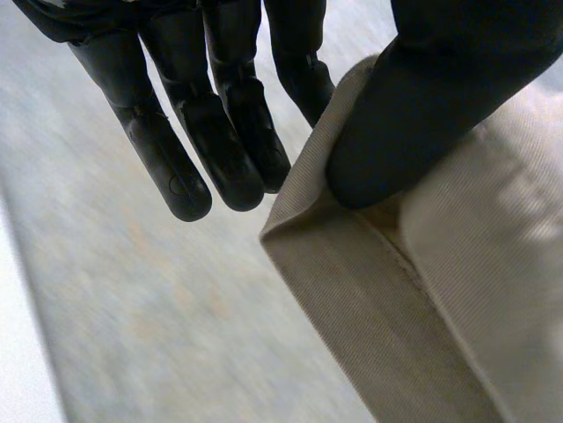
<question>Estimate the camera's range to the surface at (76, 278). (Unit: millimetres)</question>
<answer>About 691mm.</answer>
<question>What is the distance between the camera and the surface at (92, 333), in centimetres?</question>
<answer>I'd say 66.9cm.</answer>
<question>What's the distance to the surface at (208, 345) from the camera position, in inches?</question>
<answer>It's 26.5in away.</answer>
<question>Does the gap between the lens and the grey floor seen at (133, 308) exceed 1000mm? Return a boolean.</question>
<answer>False</answer>
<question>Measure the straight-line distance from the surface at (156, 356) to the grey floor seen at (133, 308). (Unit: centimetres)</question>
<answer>10.3cm or so.</answer>
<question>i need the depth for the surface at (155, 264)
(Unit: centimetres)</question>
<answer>I'd estimate 70.1cm.</answer>
